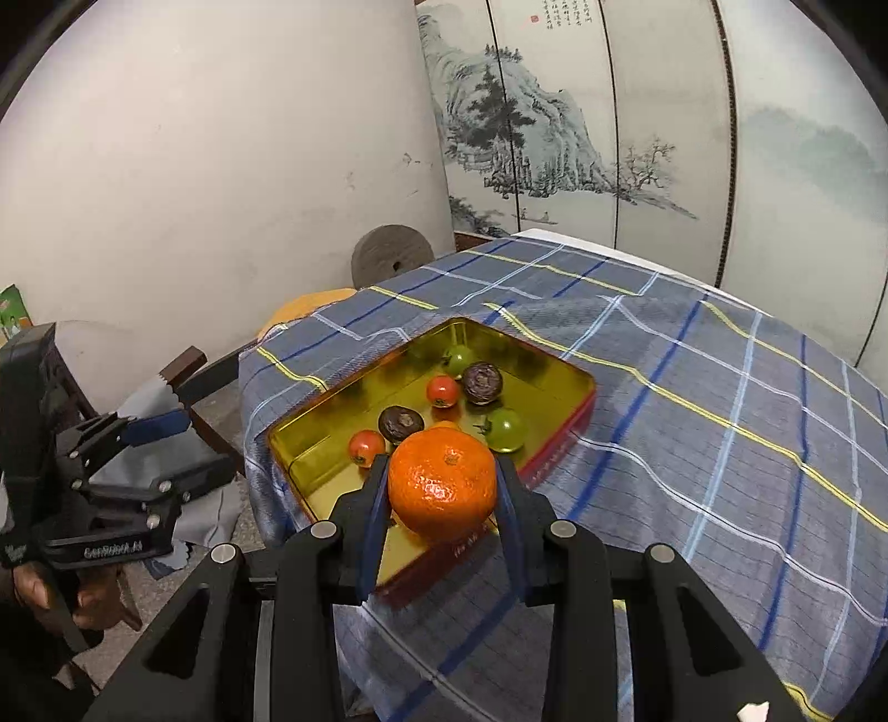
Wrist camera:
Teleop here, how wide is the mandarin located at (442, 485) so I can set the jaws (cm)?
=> 3.8 cm
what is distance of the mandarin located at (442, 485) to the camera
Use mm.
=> 100 mm
